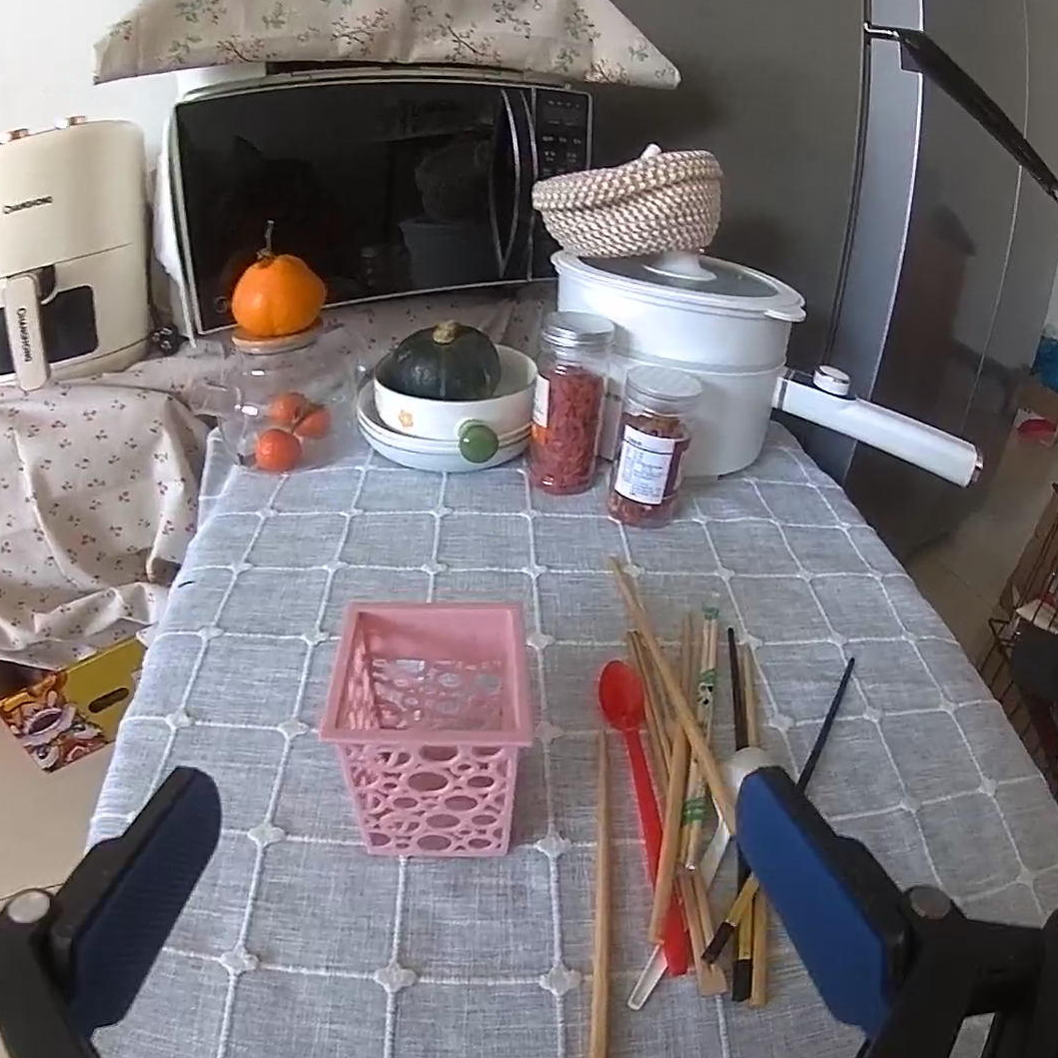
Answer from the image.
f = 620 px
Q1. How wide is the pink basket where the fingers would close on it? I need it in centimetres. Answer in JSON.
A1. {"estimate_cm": 7.7}

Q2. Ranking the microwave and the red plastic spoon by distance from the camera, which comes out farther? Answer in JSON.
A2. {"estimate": "microwave"}

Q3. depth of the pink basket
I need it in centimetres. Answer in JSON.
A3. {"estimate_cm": 28.8}

